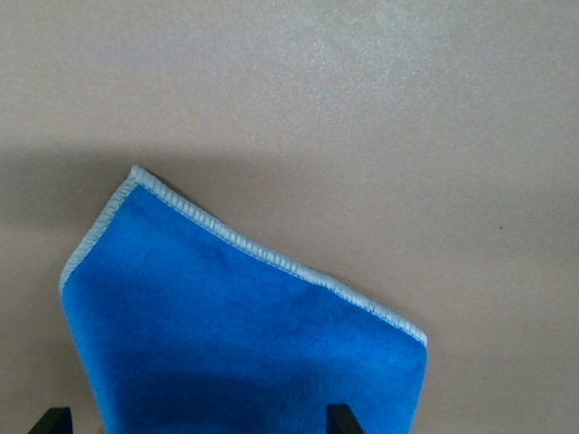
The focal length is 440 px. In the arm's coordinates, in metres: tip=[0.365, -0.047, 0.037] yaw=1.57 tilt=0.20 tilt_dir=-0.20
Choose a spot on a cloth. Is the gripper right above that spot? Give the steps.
Cloth: pixel (244, 370)
Where the gripper would land: (207, 369)
Error right in the image ≈ 0.016 m
Error up in the image ≈ -0.001 m
Image right, in the arm's axes = (cos(yaw), sin(yaw)) = (cos(1.57), sin(1.57)) = (0.001, 1.000)
Image up, in the arm's axes = (-sin(yaw), cos(yaw)) = (-1.000, 0.001)
Move = error right × image right + error up × image up = 0.016 × (0.001, 1.000) + (-0.001) × (-1.000, 0.001) = (0.001, 0.016) m
New position = tip + move = (0.365, -0.047) + (0.001, 0.016) = (0.366, -0.031) m
Distance to move = √(0.001² + 0.016²) = 0.016 m
Lined up (within 0.02 m)? 0.016 < 0.02, so yes
